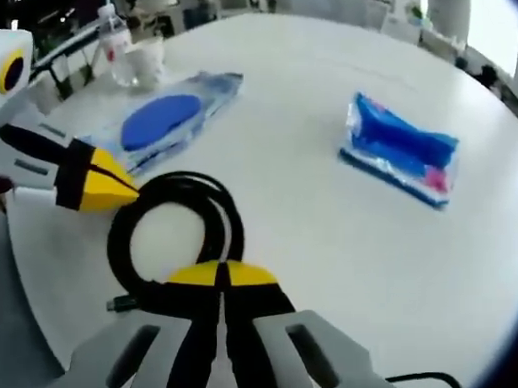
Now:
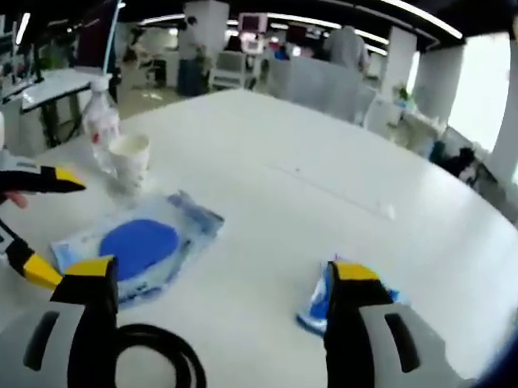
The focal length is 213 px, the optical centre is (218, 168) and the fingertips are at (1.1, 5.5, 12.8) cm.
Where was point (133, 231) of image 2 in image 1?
[155, 107]
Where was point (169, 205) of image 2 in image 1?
[188, 84]
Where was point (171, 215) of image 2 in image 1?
[191, 89]
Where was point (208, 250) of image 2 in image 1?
[231, 105]
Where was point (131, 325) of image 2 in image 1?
[154, 180]
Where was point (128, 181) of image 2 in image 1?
[147, 78]
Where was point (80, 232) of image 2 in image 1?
[103, 123]
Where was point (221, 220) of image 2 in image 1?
[240, 77]
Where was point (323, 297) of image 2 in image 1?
[359, 120]
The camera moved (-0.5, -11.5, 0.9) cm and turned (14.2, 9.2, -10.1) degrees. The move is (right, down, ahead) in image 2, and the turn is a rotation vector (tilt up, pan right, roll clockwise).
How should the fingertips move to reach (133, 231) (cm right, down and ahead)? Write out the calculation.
Match in image 1: (155, 107)
Lens distortion: too large to triangulate
Estimated depth ≈ 25.4 cm
Right of the camera ≈ -11.1 cm
Down from the camera ≈ 8.3 cm
Offset = (right, down, depth) - fingertips = (-11.1, 8.3, 25.4) - (1.1, 5.5, 12.8) = (-12.2, 2.8, 12.6) cm
Between the fingers? no
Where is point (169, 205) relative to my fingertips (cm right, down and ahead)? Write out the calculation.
Match in image 1: (188, 84)
Lens distortion: too large to triangulate
Estimated depth ≈ 30.4 cm
Right of the camera ≈ -7.2 cm
Down from the camera ≈ 5.5 cm
Offset = (right, down, depth) - fingertips = (-7.2, 5.5, 30.4) - (1.1, 5.5, 12.8) = (-8.3, 0.0, 17.6) cm
Between the fingers? no
